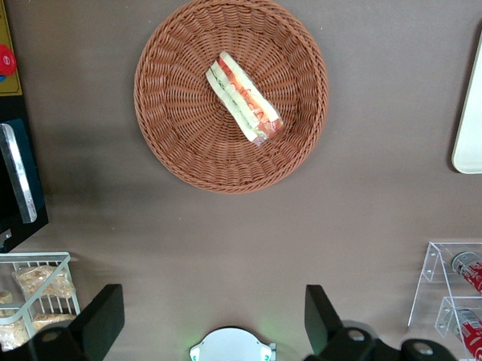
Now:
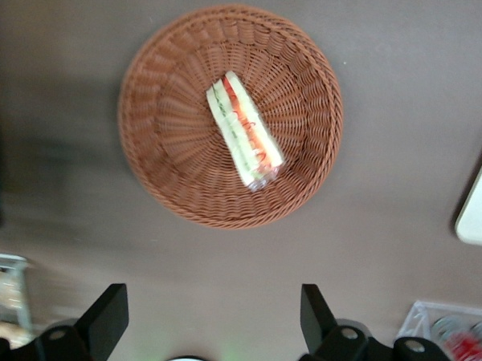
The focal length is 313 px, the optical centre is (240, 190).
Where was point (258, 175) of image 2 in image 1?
[260, 131]
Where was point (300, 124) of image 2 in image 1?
[291, 89]
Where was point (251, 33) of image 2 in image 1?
[235, 15]
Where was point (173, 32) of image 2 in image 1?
[169, 26]
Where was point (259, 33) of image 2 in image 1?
[242, 14]
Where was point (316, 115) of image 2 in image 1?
[304, 78]
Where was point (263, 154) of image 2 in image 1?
[261, 112]
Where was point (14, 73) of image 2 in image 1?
[42, 87]
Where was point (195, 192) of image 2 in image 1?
[210, 165]
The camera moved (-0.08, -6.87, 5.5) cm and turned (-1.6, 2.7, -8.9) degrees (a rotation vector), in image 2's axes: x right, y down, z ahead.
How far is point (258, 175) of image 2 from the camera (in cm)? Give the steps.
In image 1: (260, 131)
Lens distortion: small
With the camera's turn undone = (260, 131) rotated by (1.6, -2.7, 8.9) degrees = (255, 125)
Parallax in y = 125 - 175 = -50 px
Pixels from centre = 125 - 190 = -65 px
Depth = (focal length · move down - pixels from centre · move ahead) / parallax = (313 · (-6.87) - (-65) · 5.5) / (-50) = (-2150.31 - (-357.5)) / (-50) = -1792.81 / (-50) = 35.9 cm
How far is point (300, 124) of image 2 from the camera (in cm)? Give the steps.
In image 1: (291, 89)
Lens distortion: small
With the camera's turn undone = (291, 89) rotated by (1.6, -2.7, 8.9) degrees = (292, 88)
Parallax in y = 88 - 124 = -36 px
Pixels from centre = 88 - 190 = -102 px
Depth = (focal length · move down - pixels from centre · move ahead) / parallax = (313 · (-6.87) - (-102) · 5.5) / (-36) = (-2150.31 - (-561)) / (-36) = -1589.31 / (-36) = 44.1 cm
